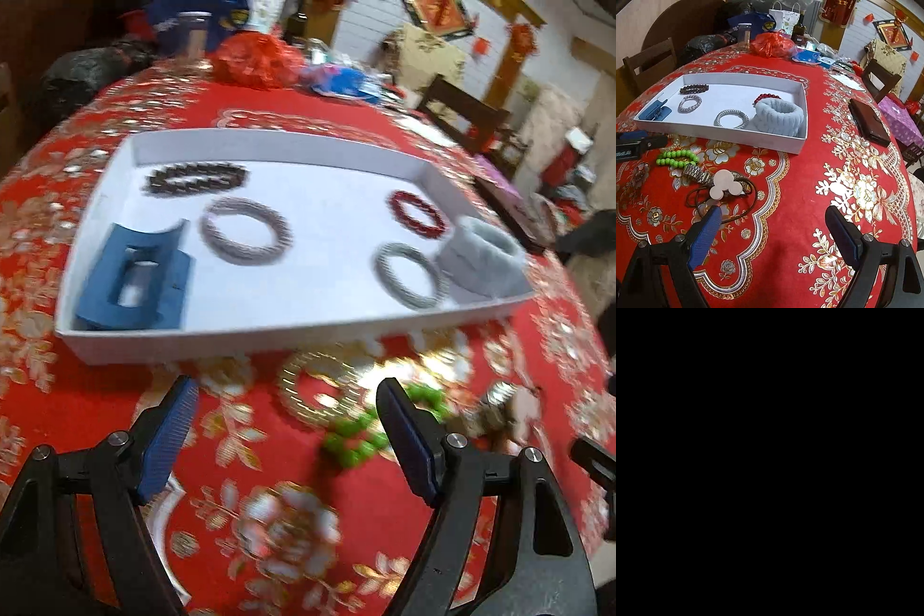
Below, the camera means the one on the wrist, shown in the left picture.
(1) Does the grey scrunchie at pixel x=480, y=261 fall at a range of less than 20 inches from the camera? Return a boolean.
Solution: true
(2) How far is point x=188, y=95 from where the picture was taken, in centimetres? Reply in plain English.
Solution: The distance from the camera to point x=188, y=95 is 37.4 centimetres.
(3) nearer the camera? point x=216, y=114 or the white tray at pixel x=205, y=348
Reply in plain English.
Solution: Comparing point x=216, y=114 with the white tray at pixel x=205, y=348, the nearer to the camera is the white tray at pixel x=205, y=348.
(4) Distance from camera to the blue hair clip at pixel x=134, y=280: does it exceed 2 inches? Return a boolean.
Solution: true
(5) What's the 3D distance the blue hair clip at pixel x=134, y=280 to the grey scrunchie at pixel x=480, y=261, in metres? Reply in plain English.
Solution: From the blue hair clip at pixel x=134, y=280 to the grey scrunchie at pixel x=480, y=261 it is 0.242 metres.
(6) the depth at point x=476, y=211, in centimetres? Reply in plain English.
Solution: Point x=476, y=211 is at a depth of 26.3 centimetres.
